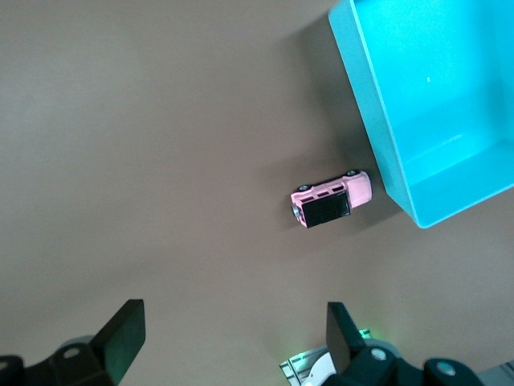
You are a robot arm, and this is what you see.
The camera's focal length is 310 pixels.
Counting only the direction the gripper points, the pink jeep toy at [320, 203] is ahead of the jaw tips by 29.5 centimeters.
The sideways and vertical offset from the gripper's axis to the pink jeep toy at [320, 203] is 10.3 centimeters right and 1.3 centimeters up.
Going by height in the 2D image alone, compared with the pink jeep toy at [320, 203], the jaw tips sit lower.
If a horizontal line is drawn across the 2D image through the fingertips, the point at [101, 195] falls above it.
